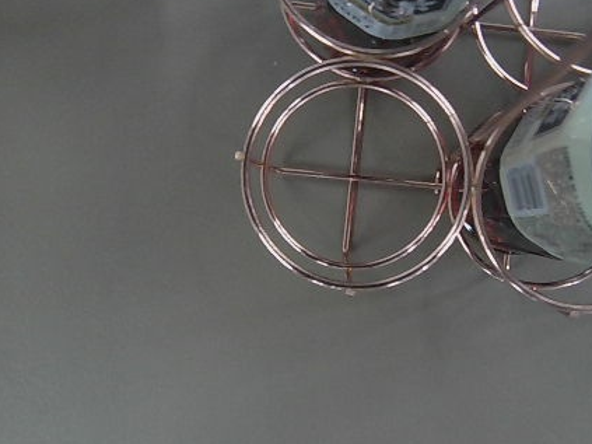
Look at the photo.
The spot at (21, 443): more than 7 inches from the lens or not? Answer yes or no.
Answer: yes
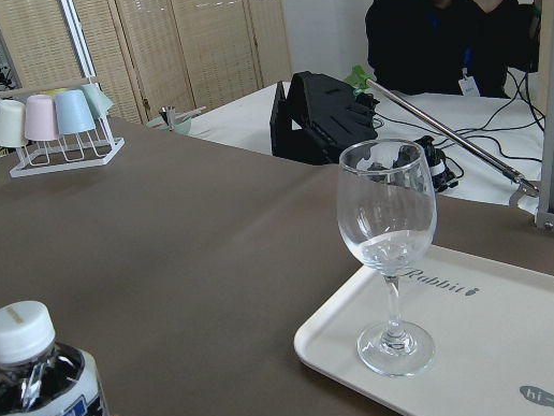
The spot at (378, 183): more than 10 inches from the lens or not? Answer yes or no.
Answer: yes
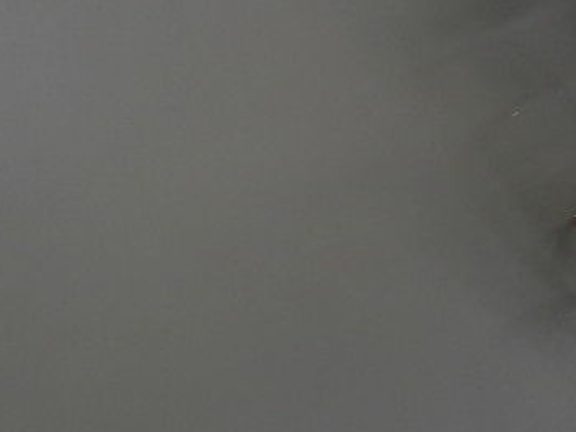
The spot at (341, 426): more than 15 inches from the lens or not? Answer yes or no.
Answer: yes
